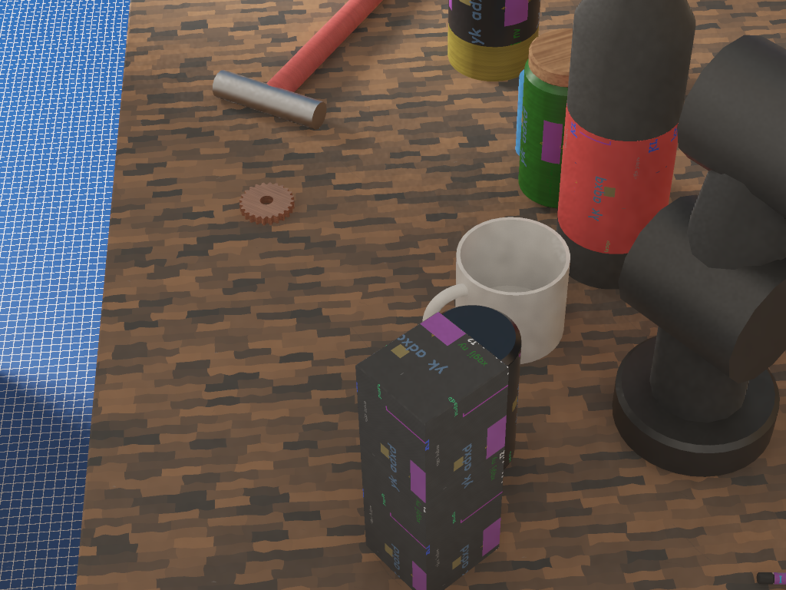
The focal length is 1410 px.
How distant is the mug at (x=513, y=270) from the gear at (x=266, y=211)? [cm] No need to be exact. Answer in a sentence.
From the gear at (x=266, y=211) to the mug at (x=513, y=270) it is 23 cm.

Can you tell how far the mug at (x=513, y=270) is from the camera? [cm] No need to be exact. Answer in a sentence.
The distance between the lens and the mug at (x=513, y=270) is 115 cm.

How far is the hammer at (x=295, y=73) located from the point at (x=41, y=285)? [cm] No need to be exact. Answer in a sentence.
The distance separating the hammer at (x=295, y=73) and the point at (x=41, y=285) is roughly 102 cm.

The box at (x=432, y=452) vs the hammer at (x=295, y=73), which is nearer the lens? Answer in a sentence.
Depth-wise, of the box at (x=432, y=452) and the hammer at (x=295, y=73), the nearer is the box.

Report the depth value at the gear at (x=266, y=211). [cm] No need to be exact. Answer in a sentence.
From the viewpoint of this photo, the gear at (x=266, y=211) is 122 cm away.

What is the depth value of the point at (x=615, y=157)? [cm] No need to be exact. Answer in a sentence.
In camera coordinates, the point at (x=615, y=157) has a depth of 106 cm.

